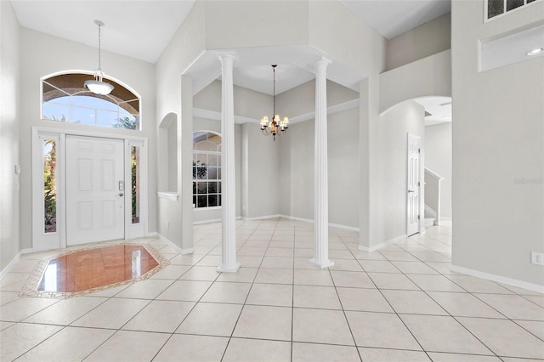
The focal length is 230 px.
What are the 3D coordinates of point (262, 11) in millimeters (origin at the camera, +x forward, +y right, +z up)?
(3062, -128, 2227)

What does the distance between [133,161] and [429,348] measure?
540cm

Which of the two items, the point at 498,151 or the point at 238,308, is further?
the point at 498,151

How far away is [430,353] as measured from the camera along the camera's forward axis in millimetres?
1643

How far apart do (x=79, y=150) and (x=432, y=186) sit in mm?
8222

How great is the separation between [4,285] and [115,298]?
1.50 metres

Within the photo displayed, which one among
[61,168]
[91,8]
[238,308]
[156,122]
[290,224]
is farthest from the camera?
[290,224]

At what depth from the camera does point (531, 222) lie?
101 inches

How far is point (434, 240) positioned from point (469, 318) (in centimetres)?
293

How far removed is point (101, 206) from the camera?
457cm

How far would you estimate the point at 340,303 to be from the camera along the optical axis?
2.30m

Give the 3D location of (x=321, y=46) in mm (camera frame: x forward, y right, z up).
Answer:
(3156, 673, 1823)

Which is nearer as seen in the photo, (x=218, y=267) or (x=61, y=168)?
(x=218, y=267)

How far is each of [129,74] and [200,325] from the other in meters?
4.98

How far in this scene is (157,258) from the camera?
11.8ft

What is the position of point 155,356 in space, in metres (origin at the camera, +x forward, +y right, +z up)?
(1.62, -0.80, -1.22)

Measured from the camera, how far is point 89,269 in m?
3.18

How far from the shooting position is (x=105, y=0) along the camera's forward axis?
3346mm

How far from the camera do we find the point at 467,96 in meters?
2.95

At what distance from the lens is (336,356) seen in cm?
162

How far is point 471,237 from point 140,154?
5.79m

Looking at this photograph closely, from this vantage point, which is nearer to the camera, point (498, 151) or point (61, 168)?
point (498, 151)

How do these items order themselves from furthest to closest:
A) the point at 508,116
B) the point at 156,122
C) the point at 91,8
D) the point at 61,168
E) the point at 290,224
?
the point at 290,224, the point at 156,122, the point at 61,168, the point at 91,8, the point at 508,116
